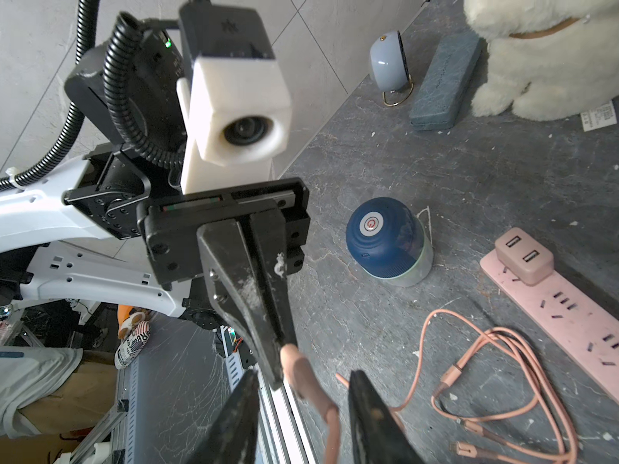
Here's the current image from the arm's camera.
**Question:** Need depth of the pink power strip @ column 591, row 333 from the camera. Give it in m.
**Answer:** 0.230 m, roughly.

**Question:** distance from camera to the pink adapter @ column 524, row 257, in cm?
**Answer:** I'd estimate 24.1 cm.

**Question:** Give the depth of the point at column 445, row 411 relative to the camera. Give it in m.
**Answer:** 0.291 m.

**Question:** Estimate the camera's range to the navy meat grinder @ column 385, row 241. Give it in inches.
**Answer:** The depth is 11.3 in.

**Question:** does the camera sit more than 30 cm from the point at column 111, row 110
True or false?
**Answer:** False

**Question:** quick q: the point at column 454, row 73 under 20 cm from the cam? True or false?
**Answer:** False

